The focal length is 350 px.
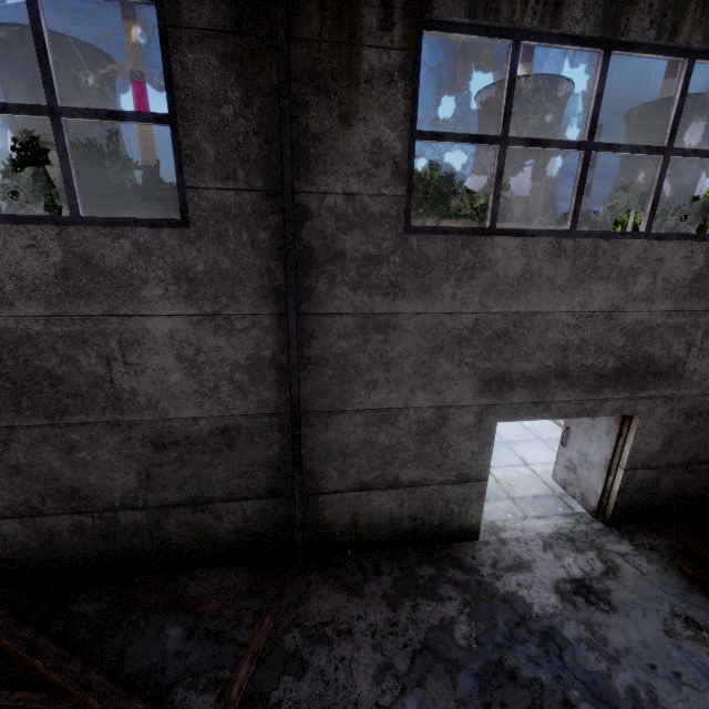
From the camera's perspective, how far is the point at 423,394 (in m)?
4.92

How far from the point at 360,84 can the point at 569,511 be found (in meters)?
7.69

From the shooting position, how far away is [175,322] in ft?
13.6

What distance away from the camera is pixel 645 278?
485 cm

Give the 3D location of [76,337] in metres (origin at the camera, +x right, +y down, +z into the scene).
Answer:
(-3.17, -0.20, 4.05)

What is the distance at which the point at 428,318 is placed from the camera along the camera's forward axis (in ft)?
15.0

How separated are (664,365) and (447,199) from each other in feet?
74.9

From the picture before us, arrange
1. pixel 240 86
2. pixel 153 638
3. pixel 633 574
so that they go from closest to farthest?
pixel 240 86, pixel 153 638, pixel 633 574

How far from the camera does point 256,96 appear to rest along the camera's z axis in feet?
11.8

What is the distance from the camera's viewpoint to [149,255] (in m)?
3.90

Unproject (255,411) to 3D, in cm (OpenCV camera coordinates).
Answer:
(-130, 75, 464)

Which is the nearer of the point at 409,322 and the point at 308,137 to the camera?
the point at 308,137

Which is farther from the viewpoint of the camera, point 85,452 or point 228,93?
point 85,452

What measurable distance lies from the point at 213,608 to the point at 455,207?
80.3 feet

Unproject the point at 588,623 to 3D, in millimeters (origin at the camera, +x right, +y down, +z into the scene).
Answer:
(3077, 3529, 4656)

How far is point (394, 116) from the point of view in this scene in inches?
151

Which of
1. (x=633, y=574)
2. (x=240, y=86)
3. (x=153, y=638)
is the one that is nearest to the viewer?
(x=240, y=86)

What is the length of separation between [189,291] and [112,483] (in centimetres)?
281

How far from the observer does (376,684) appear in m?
3.97

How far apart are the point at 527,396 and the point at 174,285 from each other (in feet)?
16.1

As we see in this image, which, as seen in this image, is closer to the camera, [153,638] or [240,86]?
[240,86]

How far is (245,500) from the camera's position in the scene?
5035mm

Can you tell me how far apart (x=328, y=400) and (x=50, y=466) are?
3600 mm
